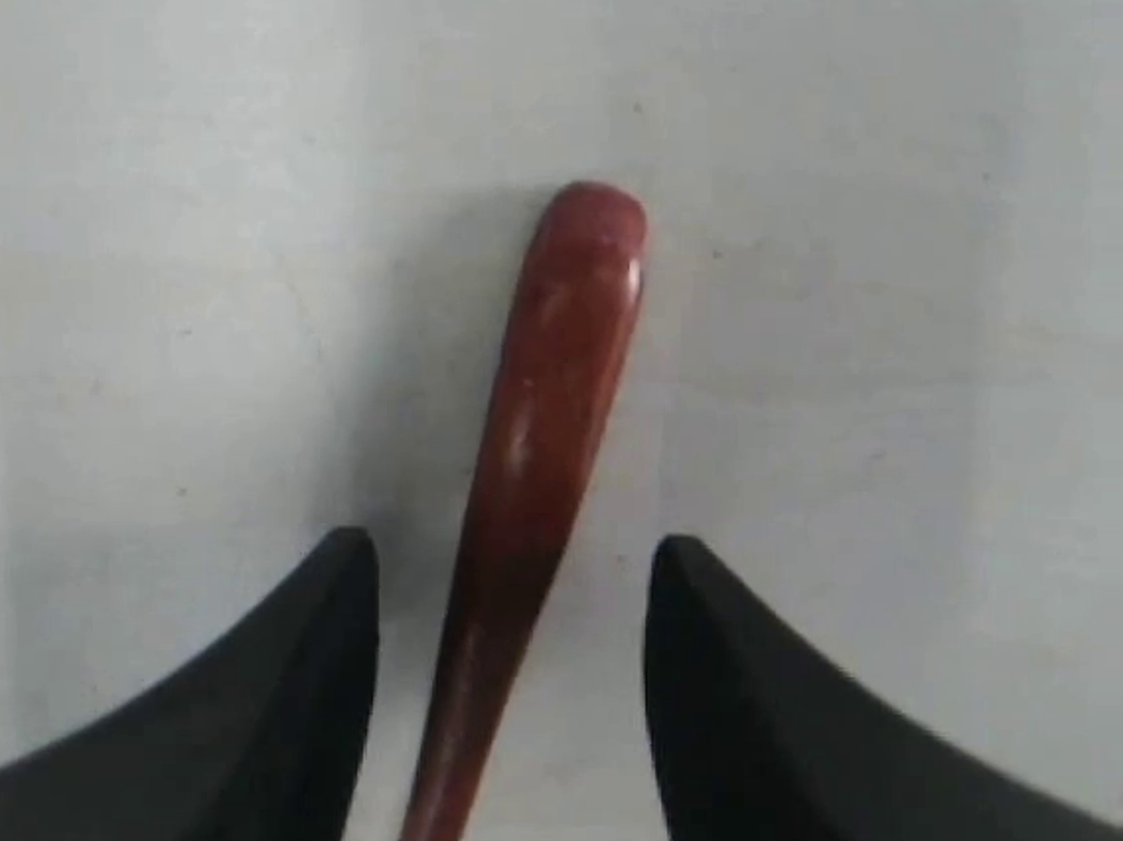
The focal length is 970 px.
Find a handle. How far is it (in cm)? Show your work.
Location: (577, 303)
Edges: (465, 518), (564, 543)
Apparent span = √((564 − 465)² + (543 − 518)²) = 102 px
Actual span ≈ 1.3 cm
Distance = focal length × actual span / apparent span = 970 × 1.3 / 102 = 12.4 cm
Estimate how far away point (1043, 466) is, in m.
0.133
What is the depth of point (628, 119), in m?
0.125
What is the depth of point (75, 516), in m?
0.134
